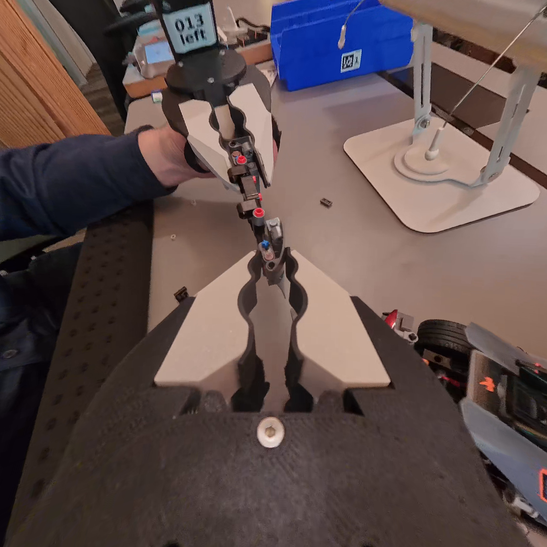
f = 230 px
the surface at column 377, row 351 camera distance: 7.2 centimeters
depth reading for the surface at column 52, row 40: 287.4 centimeters
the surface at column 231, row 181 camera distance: 15.9 centimeters
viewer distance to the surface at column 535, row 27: 14.2 centimeters
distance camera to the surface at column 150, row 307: 27.9 centimeters
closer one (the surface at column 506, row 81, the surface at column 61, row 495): the surface at column 61, row 495
